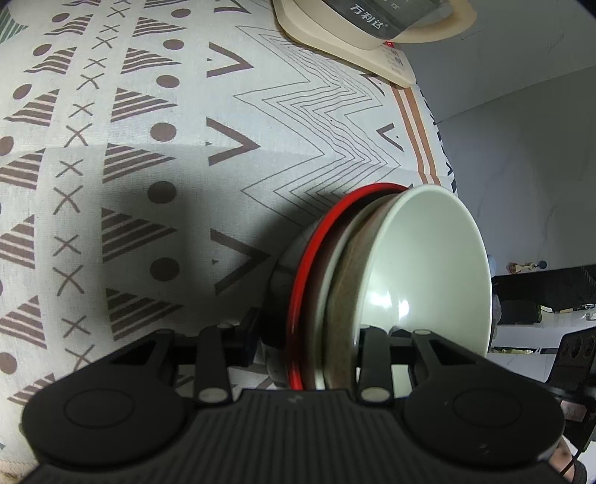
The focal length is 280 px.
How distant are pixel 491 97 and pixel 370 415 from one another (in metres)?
1.016

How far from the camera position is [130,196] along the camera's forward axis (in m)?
0.141

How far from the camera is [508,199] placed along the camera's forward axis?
687 mm

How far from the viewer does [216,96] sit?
0.591 feet

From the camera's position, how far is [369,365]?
74 millimetres

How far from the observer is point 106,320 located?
0.418 feet

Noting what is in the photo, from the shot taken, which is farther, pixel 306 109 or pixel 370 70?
pixel 370 70

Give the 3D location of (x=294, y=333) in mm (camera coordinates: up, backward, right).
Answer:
(-34, -105, 0)

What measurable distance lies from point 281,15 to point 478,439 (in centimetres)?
33.0

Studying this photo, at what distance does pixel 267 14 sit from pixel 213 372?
318mm

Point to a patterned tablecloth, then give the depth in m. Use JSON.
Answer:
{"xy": [156, 123], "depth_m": 0.154}

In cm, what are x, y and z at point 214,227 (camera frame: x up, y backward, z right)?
(1.3, -17.0, -5.0)

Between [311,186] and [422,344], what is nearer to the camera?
[422,344]

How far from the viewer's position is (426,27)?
9.96 inches

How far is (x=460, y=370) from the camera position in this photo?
0.209ft

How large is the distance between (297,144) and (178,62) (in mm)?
120

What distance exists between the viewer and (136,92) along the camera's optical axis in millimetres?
148

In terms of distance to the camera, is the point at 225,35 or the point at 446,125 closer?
the point at 225,35
